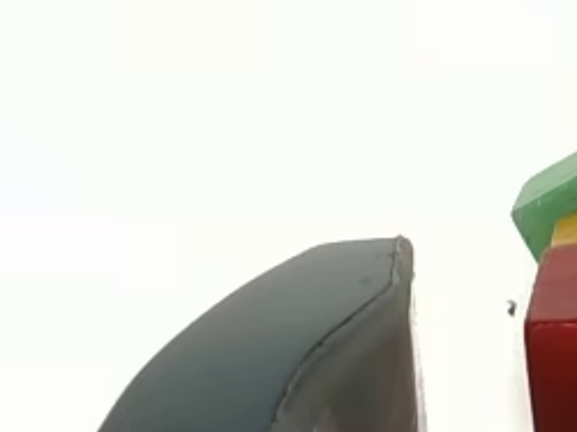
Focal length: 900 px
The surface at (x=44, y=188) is 0 millimeters above the table.
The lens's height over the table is 238 millimeters.
